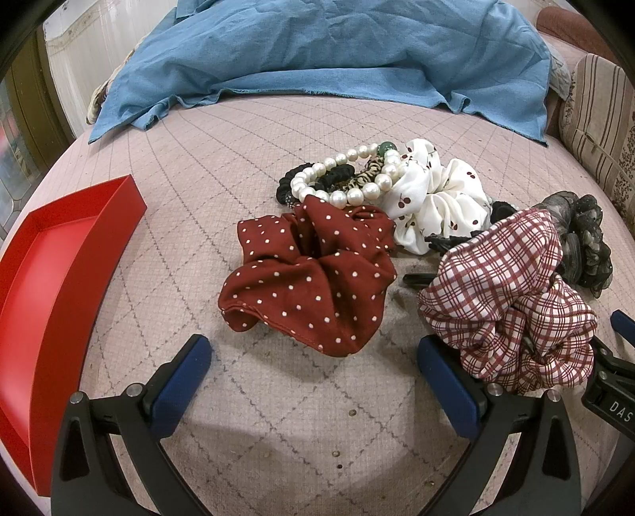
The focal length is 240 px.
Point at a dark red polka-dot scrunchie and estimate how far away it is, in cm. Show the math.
Location: (310, 274)
Edge pixels: (294, 338), (328, 205)
Size in pixels = √((328 − 294)² + (338 − 205)²) = 137 px
True size ≈ 5.0 cm
Depth = focal length × true size / size in pixels = 240 × 5.0 / 137 = 8.8 cm
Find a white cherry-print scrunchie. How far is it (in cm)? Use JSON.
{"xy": [433, 195], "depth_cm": 11.8}
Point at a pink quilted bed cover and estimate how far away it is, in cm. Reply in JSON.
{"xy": [246, 159], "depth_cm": 19.2}
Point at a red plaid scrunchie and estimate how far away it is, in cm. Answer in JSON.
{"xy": [508, 302], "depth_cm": 6.3}
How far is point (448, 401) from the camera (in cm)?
7.0
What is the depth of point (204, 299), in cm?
11.7
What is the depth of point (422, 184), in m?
0.112
